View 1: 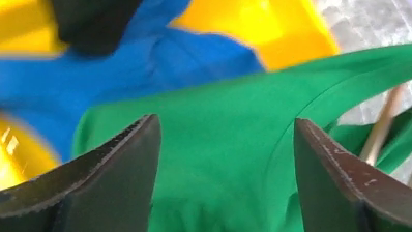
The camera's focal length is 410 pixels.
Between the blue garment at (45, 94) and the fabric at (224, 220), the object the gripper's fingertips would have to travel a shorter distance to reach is the fabric.
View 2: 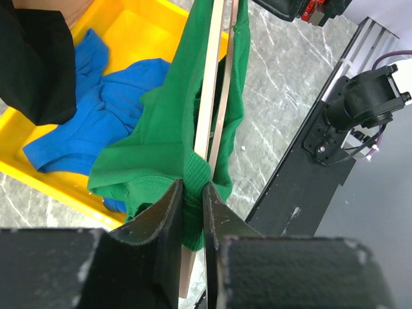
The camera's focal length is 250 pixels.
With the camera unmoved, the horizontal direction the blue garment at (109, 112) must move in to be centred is right.
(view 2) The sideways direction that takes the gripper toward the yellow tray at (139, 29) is left.
